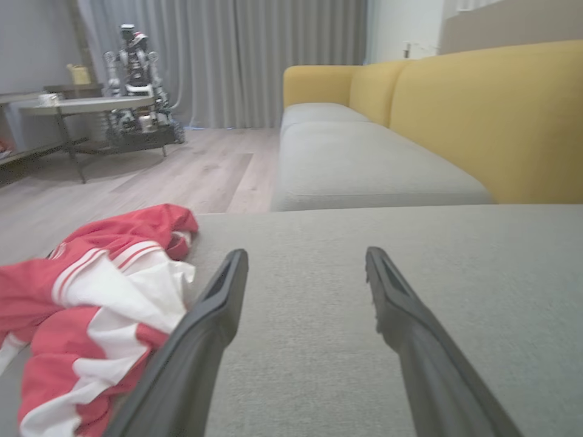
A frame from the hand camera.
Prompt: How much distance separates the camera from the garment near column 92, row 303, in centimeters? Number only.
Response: 24.8

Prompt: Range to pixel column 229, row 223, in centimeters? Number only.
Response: 50.0

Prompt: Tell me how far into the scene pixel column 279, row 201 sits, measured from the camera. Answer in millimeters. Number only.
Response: 756

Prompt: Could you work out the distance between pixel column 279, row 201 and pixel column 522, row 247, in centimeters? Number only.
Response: 51.2

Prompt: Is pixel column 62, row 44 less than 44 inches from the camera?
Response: No

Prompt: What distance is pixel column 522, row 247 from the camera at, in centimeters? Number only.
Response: 38.1

